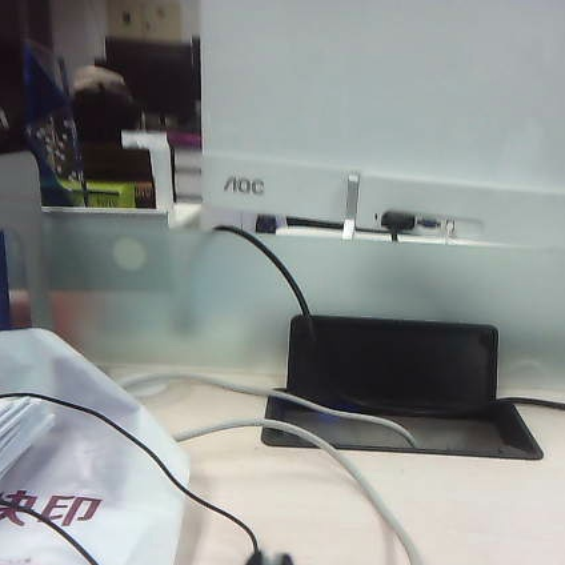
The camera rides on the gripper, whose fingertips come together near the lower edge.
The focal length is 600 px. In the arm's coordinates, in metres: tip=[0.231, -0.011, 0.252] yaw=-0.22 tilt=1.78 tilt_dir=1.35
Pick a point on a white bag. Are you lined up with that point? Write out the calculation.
White bag: at (39, 535)
Spot straight below the gripper: below the picture
Gap right in the picture: about -0.173 m
Gap up in the picture: about 0.248 m
Picture right, in the arm's axes = (cos(yaw), sin(yaw)) = (cos(-0.22), sin(-0.22)) = (0.976, -0.218)
Picture up, in the arm's axes = (-sin(yaw), cos(yaw)) = (0.218, 0.976)
Move = gap right * picture right + gap up * picture up = -0.173 * (0.976, -0.218) + 0.248 * (0.218, 0.976) = (-0.115, 0.280) m
New position = tip + move = (0.231, -0.011) + (-0.115, 0.280) = (0.116, 0.269) m
Distance to move = sqrt((-0.115)^2 + 0.280^2) = 0.303 m
Lined up (within 0.02 m)? 0.303 >= 0.02, so no
